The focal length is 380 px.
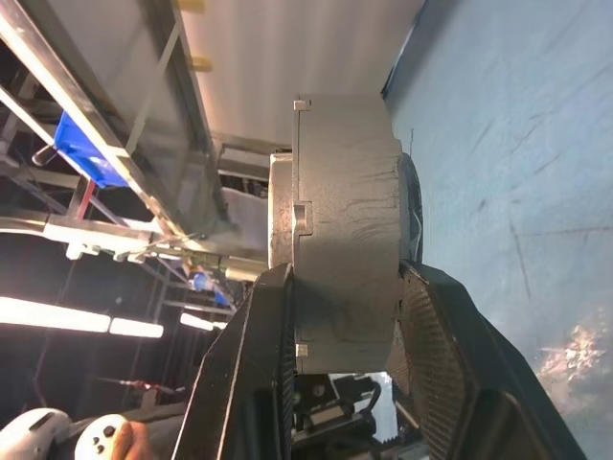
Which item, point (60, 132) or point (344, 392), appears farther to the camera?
point (60, 132)

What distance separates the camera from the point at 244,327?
0.071 meters

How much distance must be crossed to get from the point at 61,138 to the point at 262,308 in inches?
23.58

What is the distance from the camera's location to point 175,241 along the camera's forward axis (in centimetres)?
90.3

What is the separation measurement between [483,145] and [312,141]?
263 millimetres

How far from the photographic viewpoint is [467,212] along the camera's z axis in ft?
1.049

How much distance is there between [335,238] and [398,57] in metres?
0.666

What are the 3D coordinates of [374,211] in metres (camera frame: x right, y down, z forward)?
(0.017, -0.005, 0.091)

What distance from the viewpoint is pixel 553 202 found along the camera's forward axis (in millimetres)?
219

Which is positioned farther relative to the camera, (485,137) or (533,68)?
(485,137)

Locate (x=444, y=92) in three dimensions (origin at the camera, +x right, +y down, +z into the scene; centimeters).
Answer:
(15.6, -15.4, 42.0)

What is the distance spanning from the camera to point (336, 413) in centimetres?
20.9

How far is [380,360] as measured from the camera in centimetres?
10.3

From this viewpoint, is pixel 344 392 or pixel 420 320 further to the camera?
pixel 344 392

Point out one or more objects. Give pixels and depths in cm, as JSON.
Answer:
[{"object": "housing", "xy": [345, 231], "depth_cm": 9.1}]

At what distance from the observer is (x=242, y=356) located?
0.216 feet

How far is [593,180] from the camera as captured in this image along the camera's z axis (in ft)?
0.634

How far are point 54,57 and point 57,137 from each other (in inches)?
9.16
